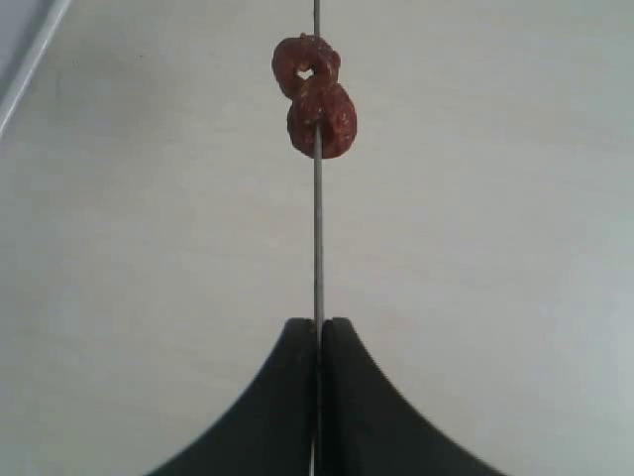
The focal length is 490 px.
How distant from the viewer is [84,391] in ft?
0.824

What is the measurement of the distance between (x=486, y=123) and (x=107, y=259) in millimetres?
221

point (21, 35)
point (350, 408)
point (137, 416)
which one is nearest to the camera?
point (350, 408)

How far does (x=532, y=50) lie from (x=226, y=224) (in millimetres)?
202

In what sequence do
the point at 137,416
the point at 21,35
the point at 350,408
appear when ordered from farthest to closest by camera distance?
the point at 21,35 → the point at 137,416 → the point at 350,408

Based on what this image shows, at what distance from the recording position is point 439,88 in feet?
0.916

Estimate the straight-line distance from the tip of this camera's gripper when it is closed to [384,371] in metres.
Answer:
0.151

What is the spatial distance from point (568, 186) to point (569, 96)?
5.3cm

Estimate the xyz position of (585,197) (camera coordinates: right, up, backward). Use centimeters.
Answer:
(15.1, 1.2, -27.6)

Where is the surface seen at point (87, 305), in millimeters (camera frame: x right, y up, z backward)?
(-118, -45, -256)

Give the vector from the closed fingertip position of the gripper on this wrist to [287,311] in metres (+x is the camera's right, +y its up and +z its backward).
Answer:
(-0.016, -0.016, -0.140)

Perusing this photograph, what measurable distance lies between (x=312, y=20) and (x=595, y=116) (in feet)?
0.561

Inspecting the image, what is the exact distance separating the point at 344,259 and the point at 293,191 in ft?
0.151

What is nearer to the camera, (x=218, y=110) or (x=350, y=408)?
(x=350, y=408)

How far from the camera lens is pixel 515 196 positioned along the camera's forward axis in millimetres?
274

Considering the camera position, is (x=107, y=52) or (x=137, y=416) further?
(x=107, y=52)

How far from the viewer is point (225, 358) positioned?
0.841ft

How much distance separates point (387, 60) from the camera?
0.919 ft

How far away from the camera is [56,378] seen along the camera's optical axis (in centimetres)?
25.1

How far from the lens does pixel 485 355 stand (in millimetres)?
263

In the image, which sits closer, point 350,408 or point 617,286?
point 350,408

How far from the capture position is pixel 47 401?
250 mm

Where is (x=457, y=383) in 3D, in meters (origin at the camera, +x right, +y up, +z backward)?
(0.075, -0.087, -0.261)

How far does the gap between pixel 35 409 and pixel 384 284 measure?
0.623ft

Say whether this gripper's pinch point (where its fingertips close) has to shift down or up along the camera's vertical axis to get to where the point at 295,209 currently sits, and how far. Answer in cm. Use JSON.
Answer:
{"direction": "up", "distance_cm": 3.9}

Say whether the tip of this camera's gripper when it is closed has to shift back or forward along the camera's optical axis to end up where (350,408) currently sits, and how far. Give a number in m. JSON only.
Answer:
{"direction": "back", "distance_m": 0.042}

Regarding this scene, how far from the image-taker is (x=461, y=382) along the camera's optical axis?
26.1 centimetres
